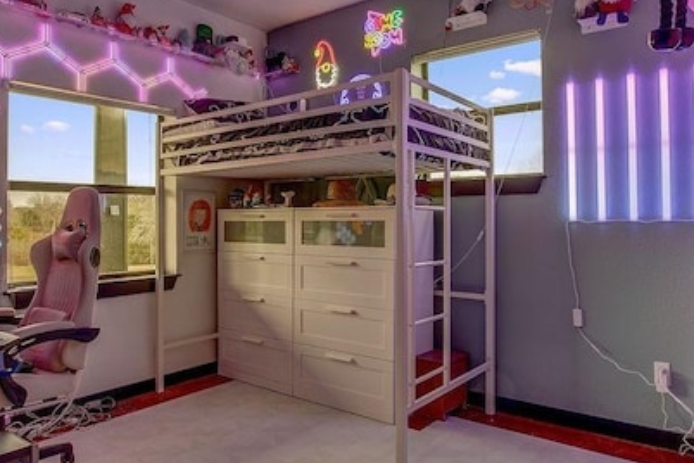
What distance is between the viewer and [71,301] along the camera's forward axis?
240 cm

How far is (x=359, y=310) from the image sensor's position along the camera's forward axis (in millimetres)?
3218

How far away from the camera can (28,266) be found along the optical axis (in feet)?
10.5

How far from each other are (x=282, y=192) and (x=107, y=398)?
5.70 ft

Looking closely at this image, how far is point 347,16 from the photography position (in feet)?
12.9

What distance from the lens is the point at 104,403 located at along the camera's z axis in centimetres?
336

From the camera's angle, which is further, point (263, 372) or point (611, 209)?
point (263, 372)

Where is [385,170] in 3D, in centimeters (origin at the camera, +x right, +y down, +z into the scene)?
(24, -39, 339)

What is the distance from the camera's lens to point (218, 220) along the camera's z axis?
13.1 feet

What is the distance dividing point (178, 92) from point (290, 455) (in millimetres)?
2507

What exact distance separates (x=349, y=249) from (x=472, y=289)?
2.68 feet

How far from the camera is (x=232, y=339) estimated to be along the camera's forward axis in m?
3.91

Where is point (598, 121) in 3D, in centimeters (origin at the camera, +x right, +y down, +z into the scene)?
(135, -59, 290)

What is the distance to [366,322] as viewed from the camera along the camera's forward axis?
10.5ft

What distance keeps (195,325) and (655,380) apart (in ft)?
9.51

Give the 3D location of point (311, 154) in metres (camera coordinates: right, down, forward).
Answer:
(-0.18, -0.40, 2.78)

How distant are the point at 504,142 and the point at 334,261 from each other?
4.19 ft

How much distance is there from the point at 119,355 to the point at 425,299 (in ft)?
6.48

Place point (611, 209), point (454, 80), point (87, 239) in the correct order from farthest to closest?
1. point (454, 80)
2. point (611, 209)
3. point (87, 239)

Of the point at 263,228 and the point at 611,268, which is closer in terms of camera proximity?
the point at 611,268

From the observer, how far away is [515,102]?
3274 mm

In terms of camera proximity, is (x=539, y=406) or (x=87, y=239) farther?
(x=539, y=406)

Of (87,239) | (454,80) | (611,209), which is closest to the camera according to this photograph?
(87,239)
